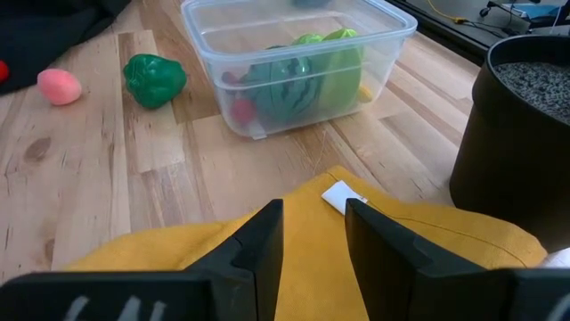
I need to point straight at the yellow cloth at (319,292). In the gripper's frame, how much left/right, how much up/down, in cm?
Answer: right 0.6 centimeters, then down 6.8 centimeters
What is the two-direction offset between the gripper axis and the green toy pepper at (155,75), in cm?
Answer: left 12.8 centimeters, then up 3.7 centimeters
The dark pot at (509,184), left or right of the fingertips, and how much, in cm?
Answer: right 11.0 centimeters
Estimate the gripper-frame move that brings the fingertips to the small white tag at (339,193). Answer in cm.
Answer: right 2.3 centimeters, then down 3.2 centimeters, then forward 7.9 centimeters
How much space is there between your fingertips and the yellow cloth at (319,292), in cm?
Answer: around 7.4 centimeters
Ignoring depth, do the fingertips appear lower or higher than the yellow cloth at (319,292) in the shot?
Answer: higher
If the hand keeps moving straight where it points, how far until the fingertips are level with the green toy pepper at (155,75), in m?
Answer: around 0.170 meters
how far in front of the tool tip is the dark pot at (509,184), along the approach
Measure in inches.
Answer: around 1.9 inches
